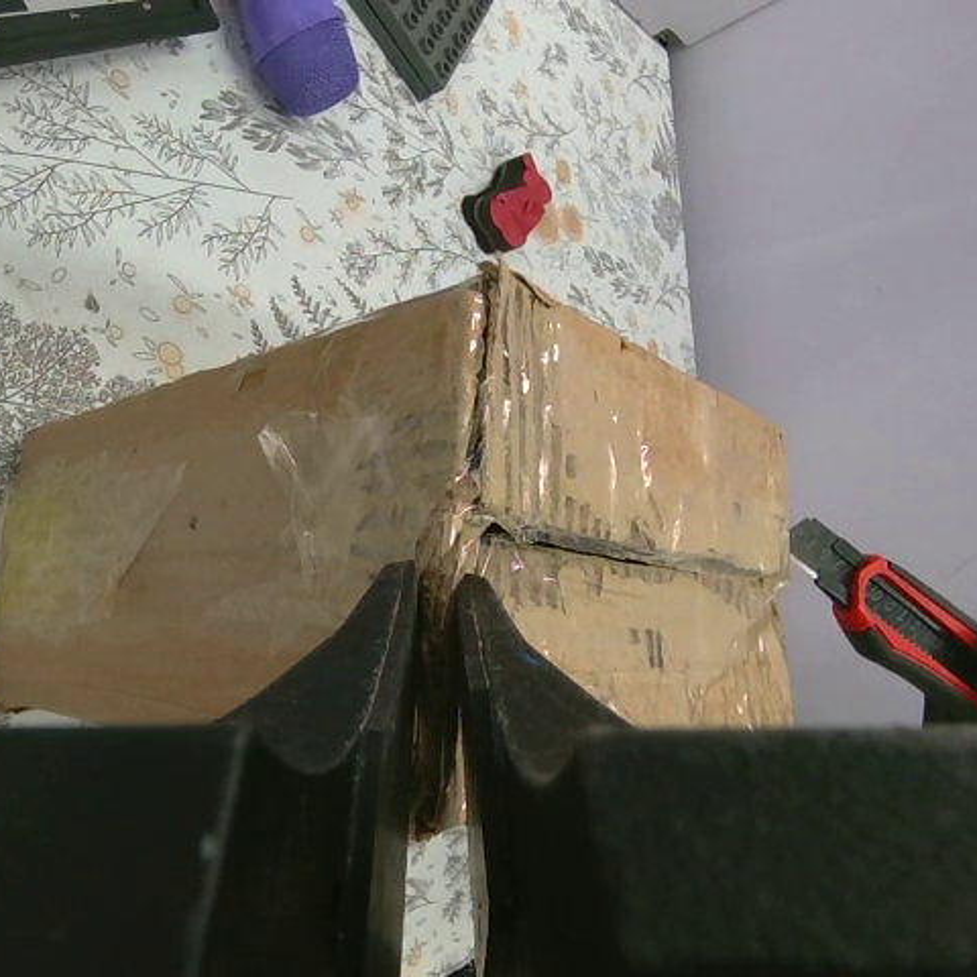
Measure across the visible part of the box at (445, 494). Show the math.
True span ~ 25.6 cm
Edges: (11, 493), (785, 496)
Apparent span = sqrt((785 - 11)**2 + (496 - 493)**2) = 774 px
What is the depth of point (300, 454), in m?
0.171
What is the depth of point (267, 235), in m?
0.387
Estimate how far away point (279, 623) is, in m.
0.164
